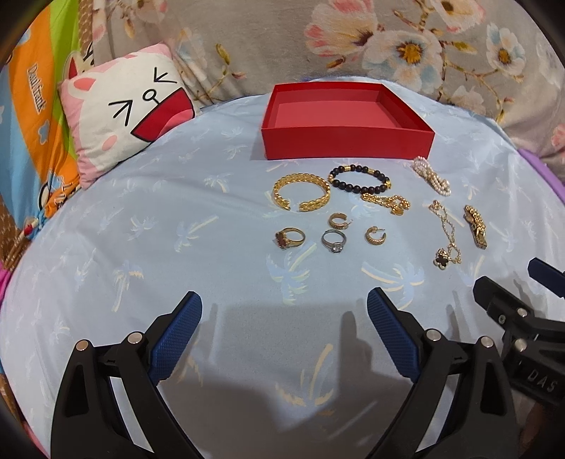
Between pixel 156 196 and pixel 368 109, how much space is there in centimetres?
42.4

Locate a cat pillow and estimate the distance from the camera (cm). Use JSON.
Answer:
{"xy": [123, 117], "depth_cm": 34.2}

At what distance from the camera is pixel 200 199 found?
0.770 ft

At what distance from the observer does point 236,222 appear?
0.661 feet

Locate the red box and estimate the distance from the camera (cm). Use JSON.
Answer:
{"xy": [347, 147], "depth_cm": 26.3}

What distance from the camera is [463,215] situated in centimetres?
18.0

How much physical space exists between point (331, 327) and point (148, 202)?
0.261 metres

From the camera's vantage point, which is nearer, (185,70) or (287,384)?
(287,384)

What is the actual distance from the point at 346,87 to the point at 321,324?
1.532 feet

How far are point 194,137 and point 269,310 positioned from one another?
0.402 meters

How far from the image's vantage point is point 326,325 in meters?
0.126

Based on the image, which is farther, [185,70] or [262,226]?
[185,70]

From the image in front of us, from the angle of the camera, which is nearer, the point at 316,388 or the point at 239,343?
the point at 316,388

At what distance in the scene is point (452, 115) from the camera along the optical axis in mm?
337

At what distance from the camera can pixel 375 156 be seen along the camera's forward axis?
0.269 meters

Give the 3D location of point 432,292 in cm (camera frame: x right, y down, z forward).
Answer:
(11.1, 4.7, 12.9)

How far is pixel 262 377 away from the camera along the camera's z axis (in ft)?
0.346

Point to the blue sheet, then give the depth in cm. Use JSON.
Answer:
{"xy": [141, 219], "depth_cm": 22.3}

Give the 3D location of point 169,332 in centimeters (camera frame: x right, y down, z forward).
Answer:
(-4.7, 4.3, 7.4)

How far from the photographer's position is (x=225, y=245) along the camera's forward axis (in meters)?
0.183
